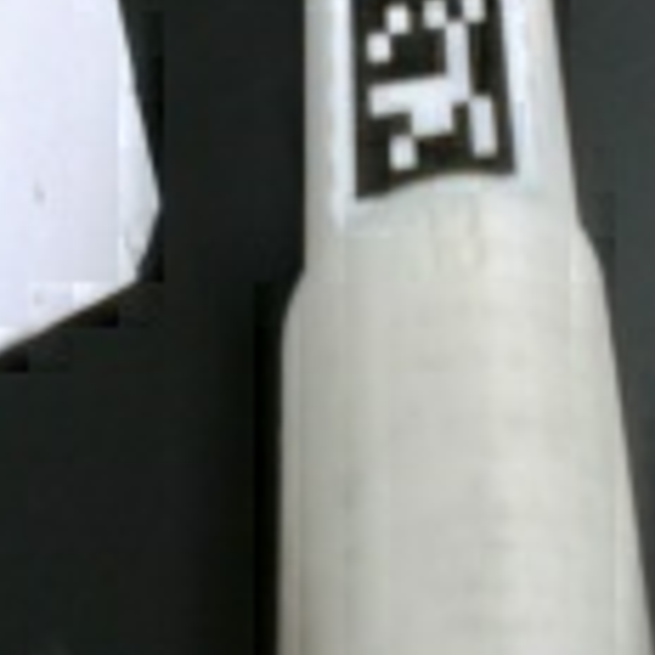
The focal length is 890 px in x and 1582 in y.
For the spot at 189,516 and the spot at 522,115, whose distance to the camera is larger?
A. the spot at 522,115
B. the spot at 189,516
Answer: B.
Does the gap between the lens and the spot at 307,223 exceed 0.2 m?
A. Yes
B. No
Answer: B.
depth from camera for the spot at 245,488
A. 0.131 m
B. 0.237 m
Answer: A.
